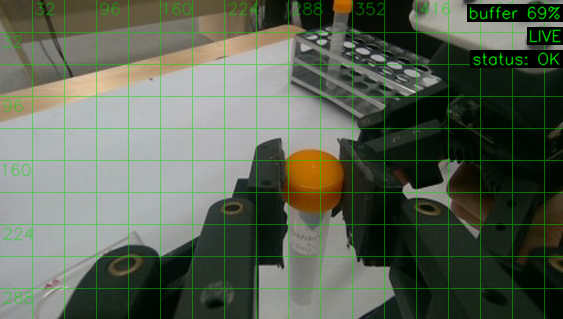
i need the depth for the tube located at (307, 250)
About 12.3cm.

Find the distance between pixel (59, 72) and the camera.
About 130.4cm.

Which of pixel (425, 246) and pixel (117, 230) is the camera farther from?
Pixel (117, 230).

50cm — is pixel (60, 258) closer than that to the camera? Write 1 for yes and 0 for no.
1

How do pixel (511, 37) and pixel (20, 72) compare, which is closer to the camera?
Pixel (511, 37).

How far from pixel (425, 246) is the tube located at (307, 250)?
About 6.9cm.

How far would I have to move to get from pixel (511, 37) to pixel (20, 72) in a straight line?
About 220.2cm.

